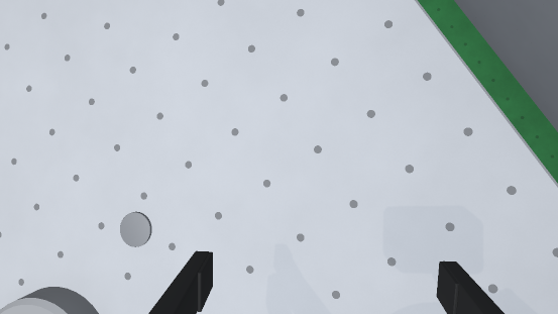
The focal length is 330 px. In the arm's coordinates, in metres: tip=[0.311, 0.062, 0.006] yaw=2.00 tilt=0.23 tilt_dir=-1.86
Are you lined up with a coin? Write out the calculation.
Coin: at (135, 229)
Spot straight below the gripper: (339, 223)
Error right in the picture ≈ -0.138 m
Error up in the picture ≈ -0.016 m
Picture right, in the arm's axes = (cos(yaw), sin(yaw)) = (cos(2.00), sin(2.00)) = (-0.416, 0.909)
Picture up, in the arm's axes = (-sin(yaw), cos(yaw)) = (-0.909, -0.416)
Move = error right · picture right + error up · picture up = -0.138 · (-0.416, 0.909) + (-0.016) · (-0.909, -0.416) = (0.072, -0.119) m
New position = tip + move = (0.311, 0.062) + (0.072, -0.119) = (0.383, -0.057) m
Length of the move = √(0.072² + (-0.119)²) = 0.139 m
Lined up (within 0.02 m)? 0.139 ≥ 0.02, so no
